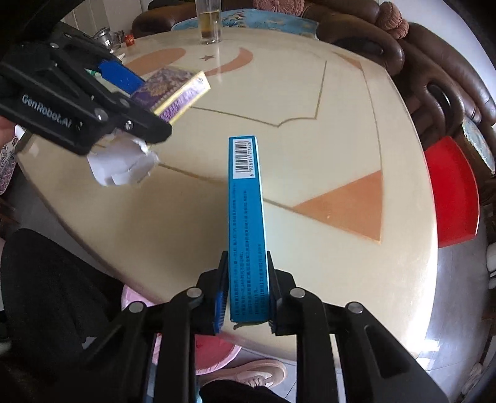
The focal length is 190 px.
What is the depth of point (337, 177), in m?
0.184
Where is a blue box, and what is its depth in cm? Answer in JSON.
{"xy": [248, 272], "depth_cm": 8.5}
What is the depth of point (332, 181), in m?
0.181
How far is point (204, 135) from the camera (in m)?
0.205
